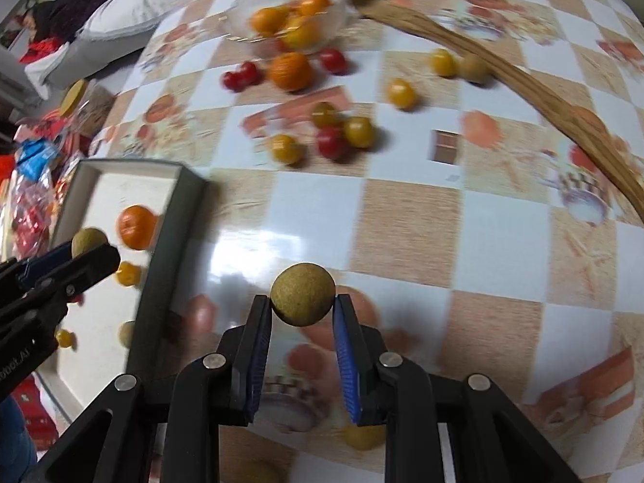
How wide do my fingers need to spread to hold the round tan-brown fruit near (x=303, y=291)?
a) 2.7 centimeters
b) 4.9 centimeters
a)
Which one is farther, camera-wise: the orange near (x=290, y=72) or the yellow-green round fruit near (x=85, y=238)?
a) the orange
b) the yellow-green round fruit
a)
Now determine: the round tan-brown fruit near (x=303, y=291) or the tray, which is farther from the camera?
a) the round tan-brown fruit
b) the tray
b)
